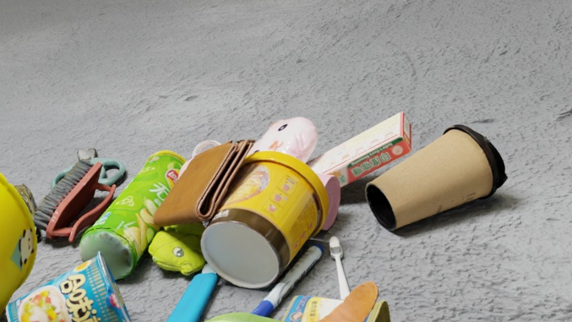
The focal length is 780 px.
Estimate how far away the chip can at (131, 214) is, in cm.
96.9
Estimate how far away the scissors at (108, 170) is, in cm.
120.0
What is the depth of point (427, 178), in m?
0.839
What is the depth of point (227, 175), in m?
0.916
